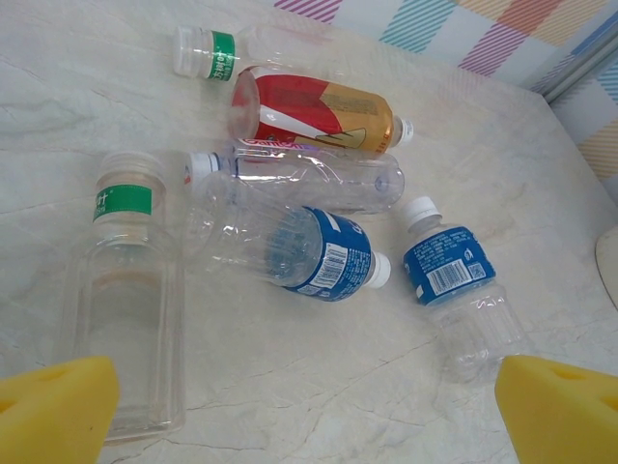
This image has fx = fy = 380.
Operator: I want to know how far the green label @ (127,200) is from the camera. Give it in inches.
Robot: The camera is 8.4 inches from the green label @ (127,200).
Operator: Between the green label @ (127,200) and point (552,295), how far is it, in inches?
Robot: Approximately 17.7 inches.
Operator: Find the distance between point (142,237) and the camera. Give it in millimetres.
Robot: I'd say 214 millimetres.
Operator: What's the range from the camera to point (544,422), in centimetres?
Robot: It's roughly 7.6 centimetres from the lens.
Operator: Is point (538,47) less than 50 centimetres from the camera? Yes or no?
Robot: no
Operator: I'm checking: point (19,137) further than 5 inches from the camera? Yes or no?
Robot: yes
